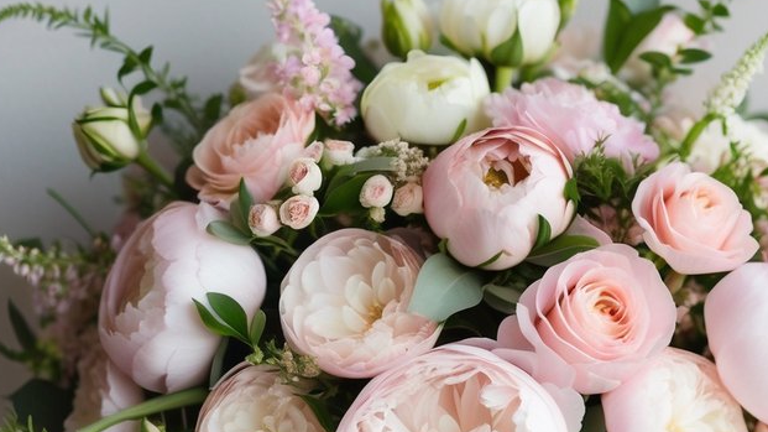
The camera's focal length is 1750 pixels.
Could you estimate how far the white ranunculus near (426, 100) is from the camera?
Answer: roughly 0.674 m
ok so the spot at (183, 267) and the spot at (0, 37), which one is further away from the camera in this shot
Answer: the spot at (0, 37)
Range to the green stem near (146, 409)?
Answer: roughly 0.656 m
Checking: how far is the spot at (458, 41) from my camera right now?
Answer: roughly 0.731 m
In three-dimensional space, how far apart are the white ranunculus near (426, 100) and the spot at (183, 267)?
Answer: roughly 0.114 m
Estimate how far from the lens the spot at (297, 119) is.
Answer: roughly 0.676 m
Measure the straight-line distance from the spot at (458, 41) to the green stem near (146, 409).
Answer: roughly 0.205 m
